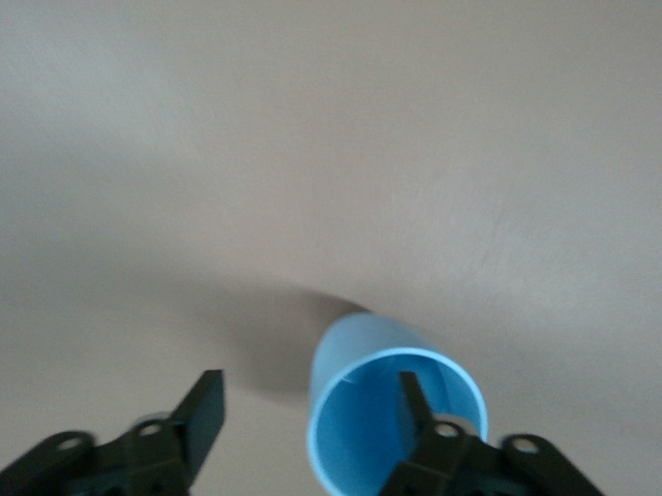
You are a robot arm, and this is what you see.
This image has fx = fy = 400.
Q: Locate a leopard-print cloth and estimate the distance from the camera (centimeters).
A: Leopard-print cloth not visible.
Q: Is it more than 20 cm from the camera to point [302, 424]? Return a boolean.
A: True
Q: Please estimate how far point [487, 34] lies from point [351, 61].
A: 8.7 cm.
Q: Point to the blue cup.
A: [362, 357]
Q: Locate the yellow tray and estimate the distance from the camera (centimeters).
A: Yellow tray not found.
